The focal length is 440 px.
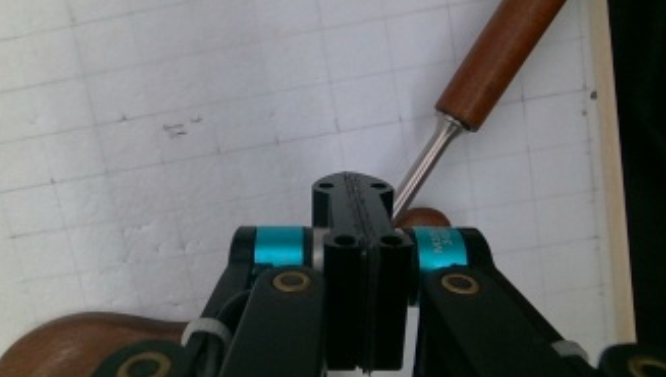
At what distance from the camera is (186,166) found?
0.571 feet

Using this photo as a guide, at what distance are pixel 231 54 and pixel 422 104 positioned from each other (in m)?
0.08

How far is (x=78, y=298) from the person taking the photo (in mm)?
182

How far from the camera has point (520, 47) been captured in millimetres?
150

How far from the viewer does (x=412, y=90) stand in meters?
0.17

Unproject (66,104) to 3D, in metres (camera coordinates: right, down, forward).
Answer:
(-0.106, -0.033, 0.169)

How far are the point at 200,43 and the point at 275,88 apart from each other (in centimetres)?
3.4

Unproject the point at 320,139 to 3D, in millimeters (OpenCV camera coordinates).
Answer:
(-5, -19, 174)

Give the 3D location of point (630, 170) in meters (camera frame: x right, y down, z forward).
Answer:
(0.202, -0.012, 0.312)

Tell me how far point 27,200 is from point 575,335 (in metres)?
0.23

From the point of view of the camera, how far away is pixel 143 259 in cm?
18.0

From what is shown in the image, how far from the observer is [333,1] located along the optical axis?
0.17 meters

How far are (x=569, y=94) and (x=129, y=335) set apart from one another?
19.7 cm

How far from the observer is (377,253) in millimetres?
67

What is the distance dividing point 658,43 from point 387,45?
0.733 feet

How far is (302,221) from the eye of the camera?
7.04 inches

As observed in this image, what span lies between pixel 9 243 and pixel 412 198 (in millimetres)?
168

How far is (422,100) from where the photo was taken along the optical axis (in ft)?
0.57

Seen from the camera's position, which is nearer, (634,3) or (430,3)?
(430,3)

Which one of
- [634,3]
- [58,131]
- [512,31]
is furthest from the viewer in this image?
[634,3]

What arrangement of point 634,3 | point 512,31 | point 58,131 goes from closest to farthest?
1. point 512,31
2. point 58,131
3. point 634,3

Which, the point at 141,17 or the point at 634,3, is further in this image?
the point at 634,3
